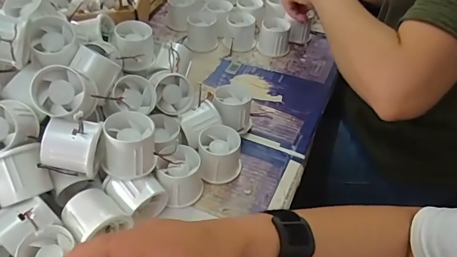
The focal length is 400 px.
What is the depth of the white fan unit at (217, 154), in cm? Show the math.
Endpoints: (220, 124), (220, 184)
Actual size ≈ 7.4 cm
Size in the image = 184 − 124 = 60 px
Distance from the camera = focal length × actual size ÷ size in the image = 400 × 7.4 ÷ 60 = 49.3 cm
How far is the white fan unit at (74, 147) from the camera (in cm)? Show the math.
Endpoints: (40, 147), (101, 147)
Actual size ≈ 6.3 cm
Size in the image = 101 − 40 = 61 px
Distance from the camera = focal length × actual size ÷ size in the image = 400 × 6.3 ÷ 61 = 41.3 cm
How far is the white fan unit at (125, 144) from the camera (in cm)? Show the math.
Endpoints: (128, 110), (128, 179)
Actual size ≈ 7.3 cm
Size in the image = 179 − 110 = 69 px
Distance from the camera = focal length × actual size ÷ size in the image = 400 × 7.3 ÷ 69 = 42.3 cm
